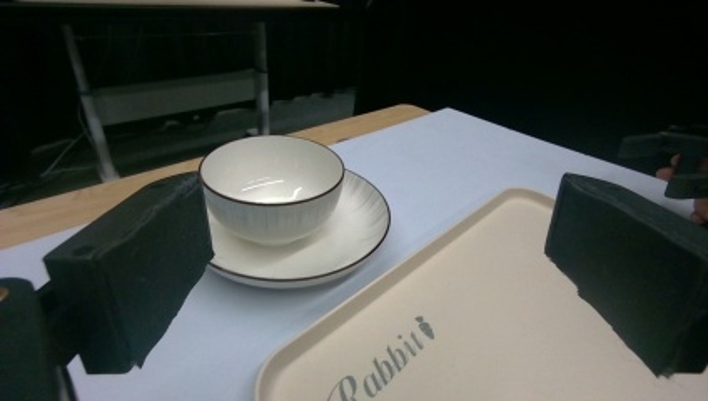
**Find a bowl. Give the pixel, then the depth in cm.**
column 273, row 184, 36 centimeters

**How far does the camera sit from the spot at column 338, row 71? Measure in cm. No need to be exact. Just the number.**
261

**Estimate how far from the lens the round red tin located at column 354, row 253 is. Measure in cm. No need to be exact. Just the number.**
Can't see any round red tin.

